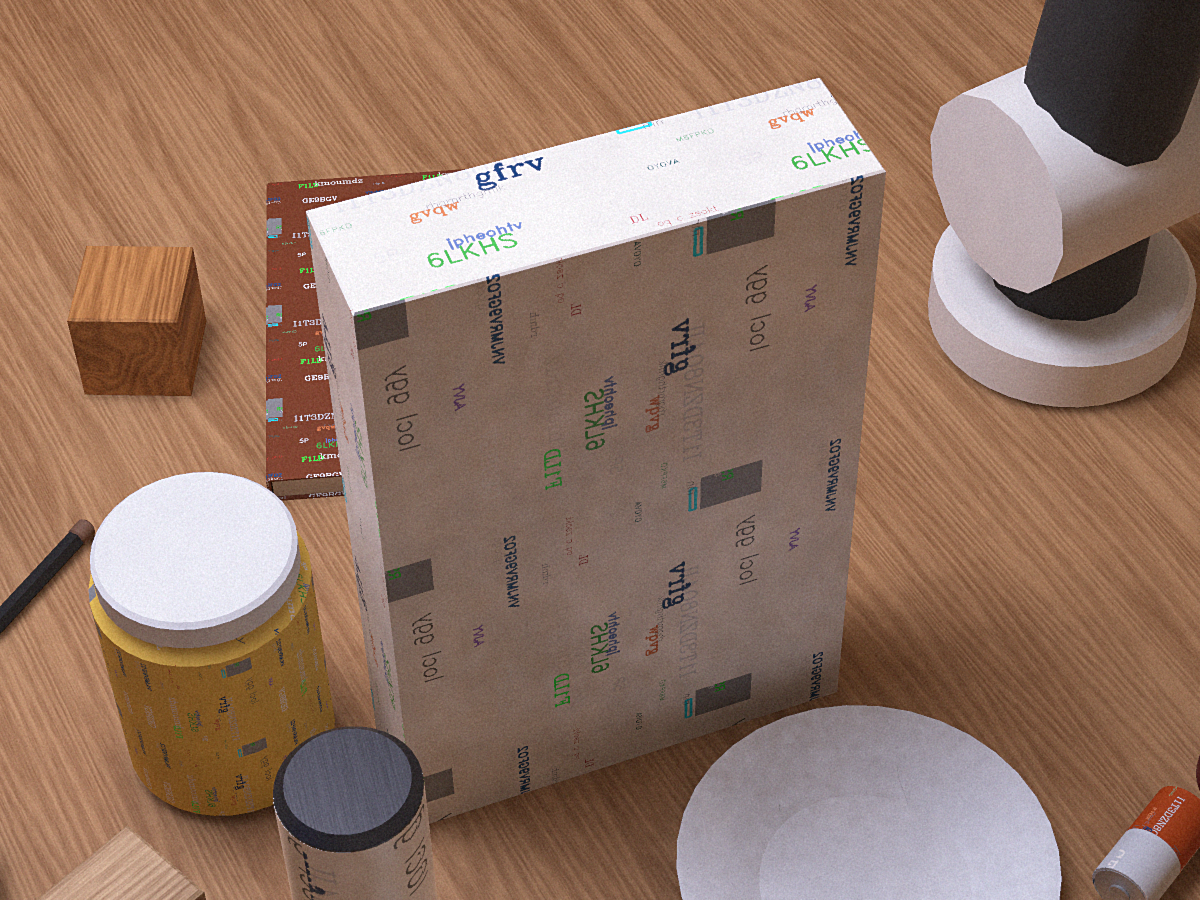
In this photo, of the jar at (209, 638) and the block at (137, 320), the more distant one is the block.
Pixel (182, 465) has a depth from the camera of 1149 mm.
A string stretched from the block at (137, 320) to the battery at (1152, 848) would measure 512 mm.
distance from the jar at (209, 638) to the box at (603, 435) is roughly 174 mm
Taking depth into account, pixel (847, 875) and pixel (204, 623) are 276 mm apart.
